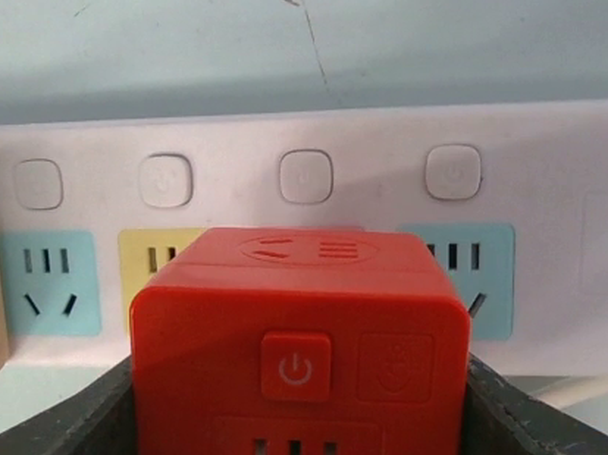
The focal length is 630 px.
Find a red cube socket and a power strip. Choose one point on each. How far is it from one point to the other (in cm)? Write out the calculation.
Red cube socket: at (303, 323), depth ≈ 10.7 cm
Power strip: at (532, 187), depth ≈ 17.5 cm
Offset across the image ≈ 7.2 cm
Depth offset = 17.5 − 10.7 = 6.8 cm
Distance = √(offset across the image² + depth offset²) = √(7.2² + 6.8²) = 9.9 cm
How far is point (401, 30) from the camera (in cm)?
20.0
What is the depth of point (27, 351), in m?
0.206
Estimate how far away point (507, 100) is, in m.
0.199
